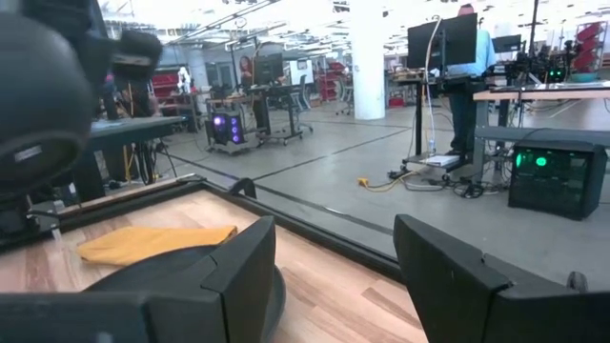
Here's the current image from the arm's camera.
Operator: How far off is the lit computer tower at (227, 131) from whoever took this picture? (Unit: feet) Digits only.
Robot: 15.2
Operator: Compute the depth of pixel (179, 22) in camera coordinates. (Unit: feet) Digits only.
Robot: 16.2
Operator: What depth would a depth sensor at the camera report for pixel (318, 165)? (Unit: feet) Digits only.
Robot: 11.8
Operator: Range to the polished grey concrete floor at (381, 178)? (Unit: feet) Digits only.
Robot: 9.7
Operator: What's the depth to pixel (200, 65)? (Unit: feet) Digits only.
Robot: 16.7
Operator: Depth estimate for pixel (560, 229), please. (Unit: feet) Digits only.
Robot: 6.2
